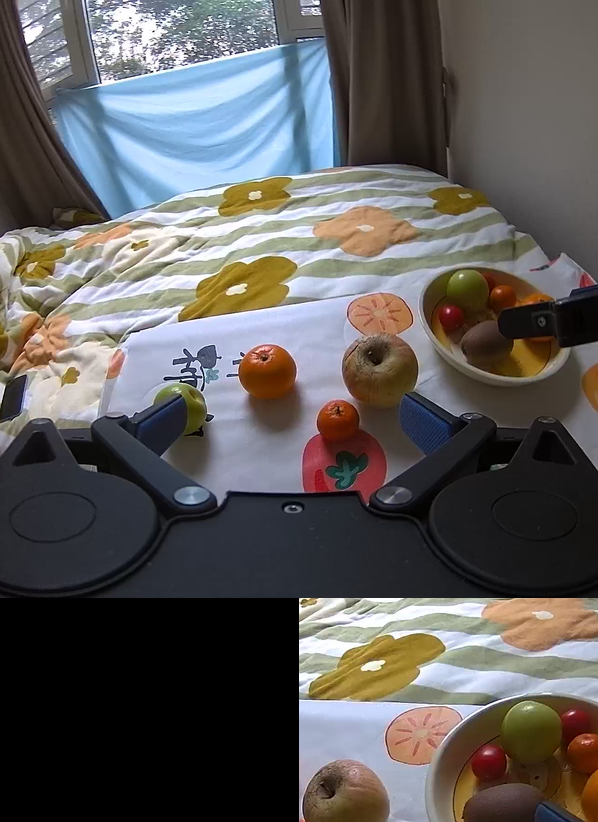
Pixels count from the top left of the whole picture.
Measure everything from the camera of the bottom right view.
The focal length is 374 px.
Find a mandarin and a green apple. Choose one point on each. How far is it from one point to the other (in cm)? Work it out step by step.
Mandarin: pixel (586, 752), depth ≈ 28.9 cm
Green apple: pixel (531, 731), depth ≈ 30.0 cm
Offset in the image plane ≈ 5.1 cm
Depth offset = 30.0 − 28.9 = 1.1 cm
Straight-line distance = √(offset in the image plane² + depth offset²) = √(5.1² + 1.1²) = 5.2 cm
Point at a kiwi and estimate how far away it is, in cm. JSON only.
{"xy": [501, 812], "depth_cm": 26.1}
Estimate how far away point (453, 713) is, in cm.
40.3
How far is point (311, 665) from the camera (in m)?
0.888
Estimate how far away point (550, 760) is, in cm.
32.1
